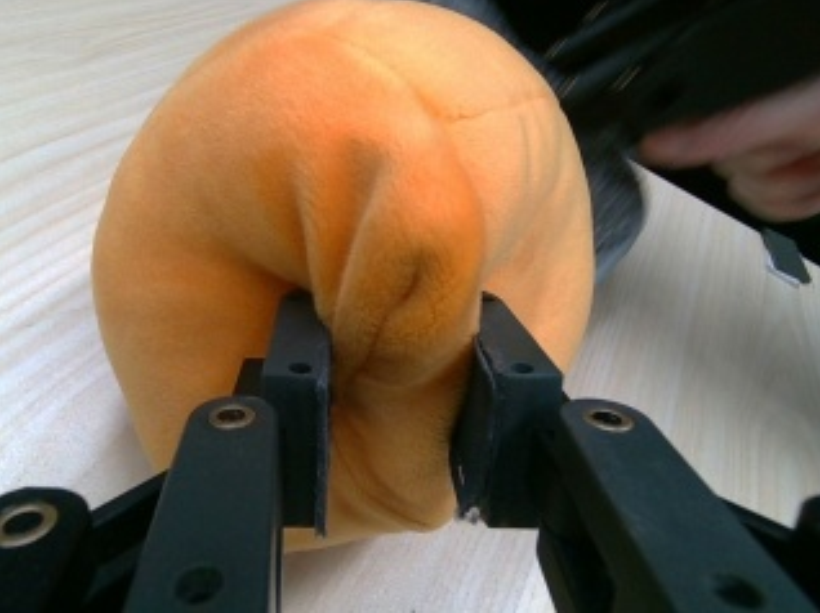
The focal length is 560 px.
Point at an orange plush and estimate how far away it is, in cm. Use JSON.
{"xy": [398, 315], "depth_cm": 8.0}
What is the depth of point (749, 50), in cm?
15.5
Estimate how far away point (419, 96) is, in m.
0.080
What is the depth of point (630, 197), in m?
0.219
